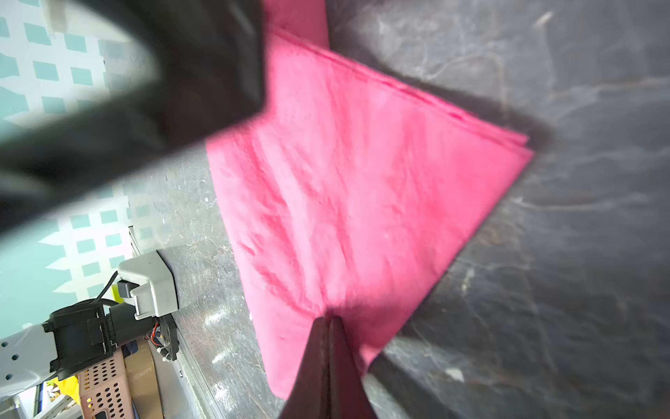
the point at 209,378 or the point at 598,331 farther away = The point at 209,378
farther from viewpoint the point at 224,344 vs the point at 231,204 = The point at 224,344
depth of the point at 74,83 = 50.1 centimetres
